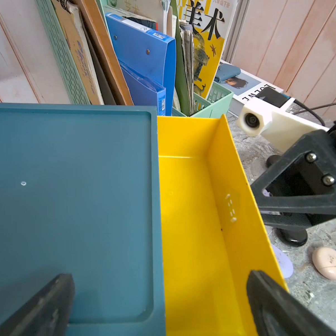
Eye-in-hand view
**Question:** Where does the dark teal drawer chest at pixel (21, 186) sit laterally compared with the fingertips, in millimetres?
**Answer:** left: 103 millimetres

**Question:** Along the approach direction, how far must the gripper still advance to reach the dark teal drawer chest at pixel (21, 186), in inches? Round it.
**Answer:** 2 inches

